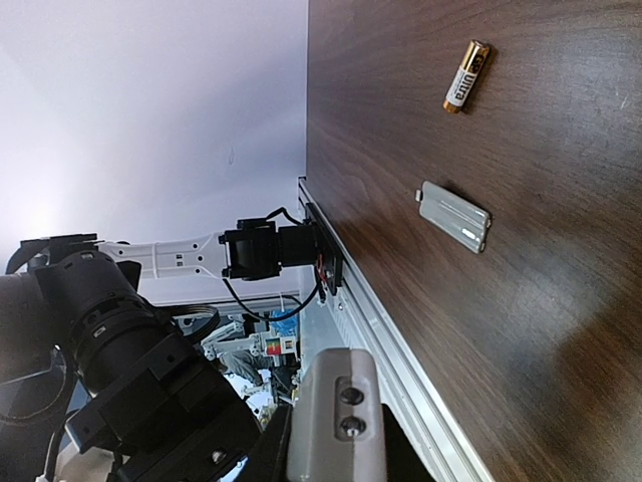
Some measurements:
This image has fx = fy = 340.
Between the spot at pixel [420, 132] and the spot at pixel [289, 418], the one that lies farther from the camera is the spot at pixel [420, 132].
In camera coordinates, the spot at pixel [279, 131] has a depth of 62.9 cm.
Between the spot at pixel [515, 207] and the spot at pixel [365, 413], the one that comes first in depth is the spot at pixel [365, 413].
The distance from the camera to the spot at pixel [387, 121] is 26.6 cm.
The distance from the camera to the spot at pixel [122, 316] is 14.3 cm.
